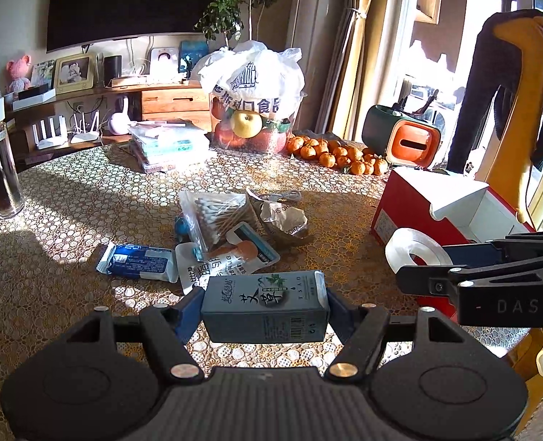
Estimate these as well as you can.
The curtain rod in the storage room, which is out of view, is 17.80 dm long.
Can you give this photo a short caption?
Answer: Robot gripper at a cluttered home table
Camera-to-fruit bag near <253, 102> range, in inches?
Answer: 19.6 inches
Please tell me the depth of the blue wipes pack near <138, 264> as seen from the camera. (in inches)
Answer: 10.6 inches
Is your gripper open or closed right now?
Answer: Closed around an object
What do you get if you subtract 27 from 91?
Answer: 64
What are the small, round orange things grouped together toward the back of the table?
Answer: Orange citrus fruits
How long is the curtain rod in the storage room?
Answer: 17.80 dm
